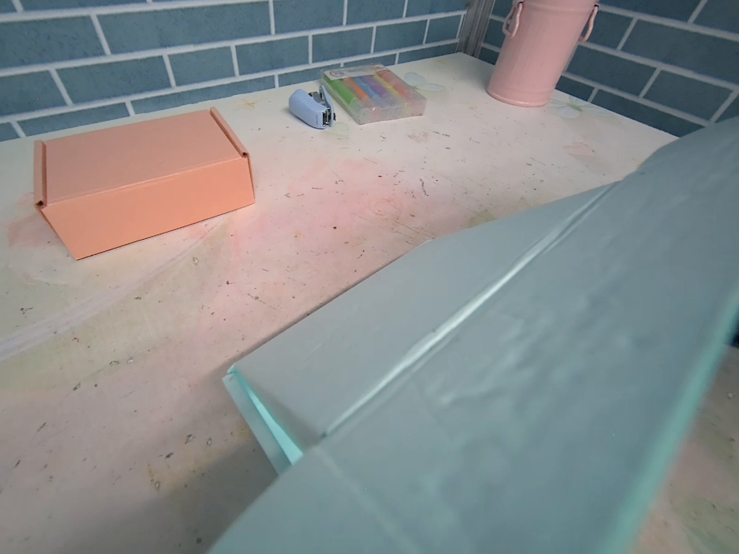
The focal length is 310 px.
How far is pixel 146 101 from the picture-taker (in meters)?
0.41

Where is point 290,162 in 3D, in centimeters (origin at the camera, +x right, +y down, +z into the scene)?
(-9.0, -11.7, 34.5)

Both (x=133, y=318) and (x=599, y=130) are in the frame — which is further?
(x=599, y=130)

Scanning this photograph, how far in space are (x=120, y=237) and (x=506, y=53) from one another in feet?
1.80

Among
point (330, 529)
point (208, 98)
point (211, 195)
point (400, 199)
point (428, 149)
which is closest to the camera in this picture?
point (330, 529)

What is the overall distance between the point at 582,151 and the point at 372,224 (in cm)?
31.1

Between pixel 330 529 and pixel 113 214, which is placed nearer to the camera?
pixel 330 529

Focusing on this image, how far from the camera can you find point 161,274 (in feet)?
0.72

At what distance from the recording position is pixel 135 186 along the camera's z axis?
0.723 ft

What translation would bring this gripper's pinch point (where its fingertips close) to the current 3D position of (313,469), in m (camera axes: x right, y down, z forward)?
(-0.003, -0.008, -0.008)

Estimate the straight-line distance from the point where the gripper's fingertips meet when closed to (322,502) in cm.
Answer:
1.9

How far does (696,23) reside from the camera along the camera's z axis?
1.645 ft

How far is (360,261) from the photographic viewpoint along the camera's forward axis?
25.6 cm

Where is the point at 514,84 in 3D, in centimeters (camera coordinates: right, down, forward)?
(20.5, -25.9, 50.4)

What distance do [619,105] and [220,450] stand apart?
73.4 centimetres

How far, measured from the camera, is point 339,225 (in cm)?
28.3

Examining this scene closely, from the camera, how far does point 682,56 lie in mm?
519

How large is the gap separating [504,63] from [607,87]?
211 millimetres

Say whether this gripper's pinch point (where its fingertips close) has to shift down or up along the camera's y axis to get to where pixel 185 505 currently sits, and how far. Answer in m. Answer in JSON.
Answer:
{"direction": "down", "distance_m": 0.044}

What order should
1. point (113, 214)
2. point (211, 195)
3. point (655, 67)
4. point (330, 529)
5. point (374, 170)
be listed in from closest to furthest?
point (330, 529) < point (113, 214) < point (211, 195) < point (374, 170) < point (655, 67)

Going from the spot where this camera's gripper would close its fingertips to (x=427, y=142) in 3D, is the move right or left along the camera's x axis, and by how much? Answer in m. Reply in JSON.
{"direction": "right", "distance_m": 0.080}

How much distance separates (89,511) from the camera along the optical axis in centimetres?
12.4

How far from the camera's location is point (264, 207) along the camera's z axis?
287 mm

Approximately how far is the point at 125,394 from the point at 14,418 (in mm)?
58

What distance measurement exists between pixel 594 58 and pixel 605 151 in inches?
10.04

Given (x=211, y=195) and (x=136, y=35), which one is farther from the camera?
(x=136, y=35)

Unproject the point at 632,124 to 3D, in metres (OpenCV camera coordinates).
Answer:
(0.365, -0.198, 0.507)
